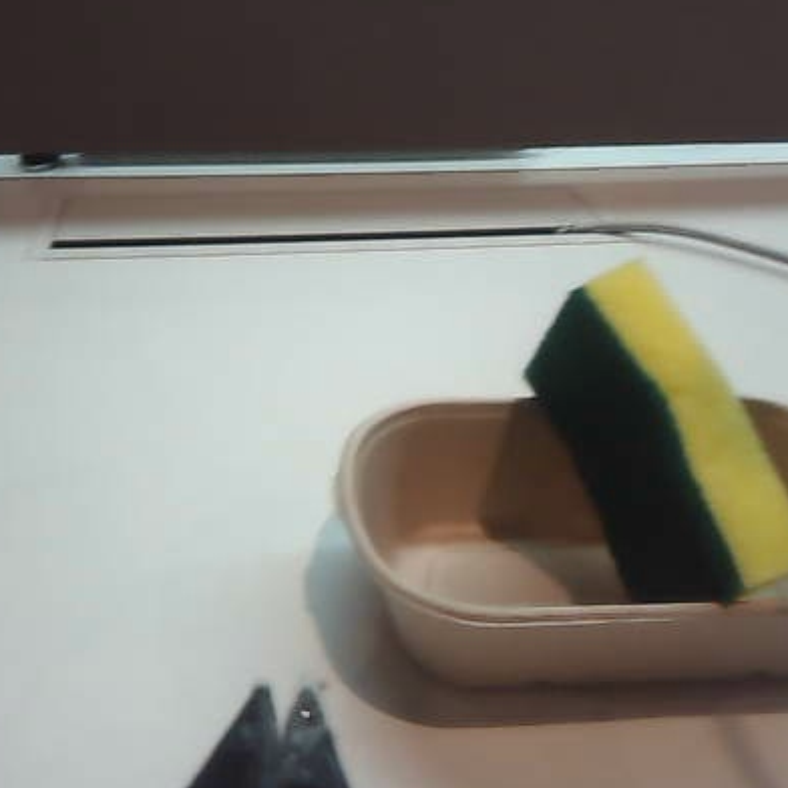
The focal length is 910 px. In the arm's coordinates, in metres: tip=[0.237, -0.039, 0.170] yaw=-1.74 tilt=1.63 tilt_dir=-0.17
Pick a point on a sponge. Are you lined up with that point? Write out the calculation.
Sponge: pixel (704, 525)
Spot straight below the gripper: below the picture
Error right in the picture ≈ 0.104 m
Error up in the picture ≈ 0.145 m
Picture right, in the arm's axes = (cos(yaw), sin(yaw)) = (cos(-1.74), sin(-1.74)) = (-0.168, -0.986)
Picture up, in the arm's axes = (-sin(yaw), cos(yaw)) = (0.986, -0.168)
Move = error right × picture right + error up × picture up = 0.104 × (-0.168, -0.986) + 0.145 × (0.986, -0.168) = (0.125, -0.127) m
Goal = tip + move = (0.237, -0.039) + (0.125, -0.127) = (0.362, -0.166) m
Distance to move = √(0.125² + (-0.127)²) = 0.178 m
Lined up (within 0.02 m)? 0.178 ≥ 0.02, so no
